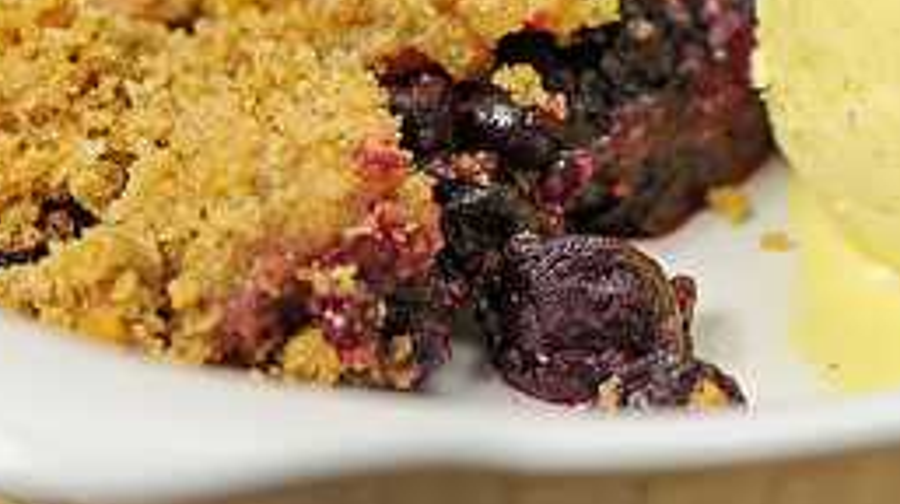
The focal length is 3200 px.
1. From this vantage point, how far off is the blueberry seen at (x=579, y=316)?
Its depth is about 231 millimeters.
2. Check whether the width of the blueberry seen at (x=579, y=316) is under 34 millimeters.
yes
